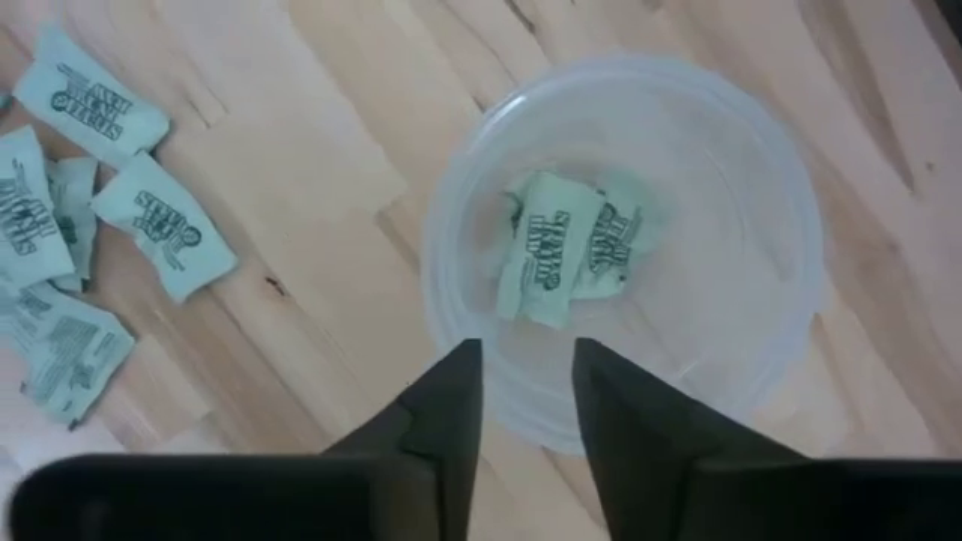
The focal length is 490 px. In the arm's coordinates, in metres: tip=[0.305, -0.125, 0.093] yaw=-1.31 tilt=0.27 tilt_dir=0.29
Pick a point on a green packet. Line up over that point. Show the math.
Green packet: pixel (68, 90)
Going straight down, the gripper lands at: (509, 297)
Offset right in the image ~ -0.188 m
Offset up in the image ~ 0.086 m
Image right, in the arm's axes = (cos(yaw), sin(yaw)) = (cos(-1.31), sin(-1.31)) = (0.258, -0.966)
Image up, in the arm's axes = (-sin(yaw), cos(yaw)) = (0.966, 0.258)
Move = offset right * image right + offset up * image up = -0.188 * (0.258, -0.966) + 0.086 * (0.966, 0.258) = (0.035, 0.204) m
Goal = tip + move = (0.305, -0.125) + (0.035, 0.204) = (0.340, 0.079) m
Distance to move = sqrt(0.035**2 + 0.204**2) = 0.207 m
Lined up to begin with (within 0.02 m)? 0.207 >= 0.02, so no
